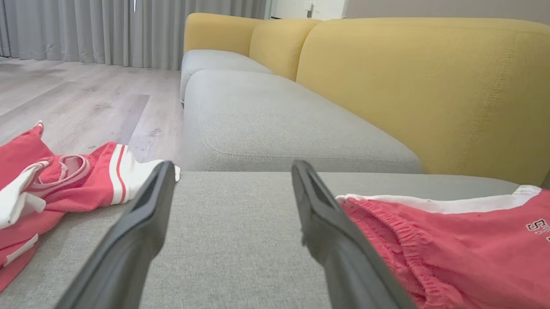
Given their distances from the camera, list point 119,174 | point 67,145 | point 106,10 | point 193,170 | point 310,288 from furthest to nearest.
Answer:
point 106,10 > point 67,145 > point 193,170 > point 119,174 > point 310,288

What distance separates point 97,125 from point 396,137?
140.1cm

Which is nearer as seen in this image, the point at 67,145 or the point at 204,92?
the point at 204,92

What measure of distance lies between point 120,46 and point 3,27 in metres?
1.216

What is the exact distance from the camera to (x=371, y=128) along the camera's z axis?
0.869 m

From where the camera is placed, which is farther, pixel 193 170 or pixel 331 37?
pixel 331 37

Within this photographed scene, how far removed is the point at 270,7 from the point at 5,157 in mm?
3508

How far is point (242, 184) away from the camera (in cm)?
41.1

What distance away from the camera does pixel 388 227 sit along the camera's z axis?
27.7 cm

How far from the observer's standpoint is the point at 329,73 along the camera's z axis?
52.82 inches

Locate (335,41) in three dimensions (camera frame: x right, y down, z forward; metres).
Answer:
(0.260, -0.489, 1.312)

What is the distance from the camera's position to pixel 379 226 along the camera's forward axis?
284mm

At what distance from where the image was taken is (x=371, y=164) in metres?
0.701

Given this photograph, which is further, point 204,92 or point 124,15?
point 124,15

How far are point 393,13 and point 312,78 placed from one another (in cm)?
47.1

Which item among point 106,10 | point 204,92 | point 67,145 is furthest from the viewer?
point 106,10

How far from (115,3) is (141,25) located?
1.126 ft

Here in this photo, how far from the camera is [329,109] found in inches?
37.86

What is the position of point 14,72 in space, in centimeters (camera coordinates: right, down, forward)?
(-226.8, -72.3, 222.5)

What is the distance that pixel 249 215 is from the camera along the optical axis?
32.8 centimetres

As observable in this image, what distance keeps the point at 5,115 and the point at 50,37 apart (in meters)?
2.106

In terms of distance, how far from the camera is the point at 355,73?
1.149 metres

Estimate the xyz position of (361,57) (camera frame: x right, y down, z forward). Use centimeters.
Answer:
(31.2, -35.6, 112.3)
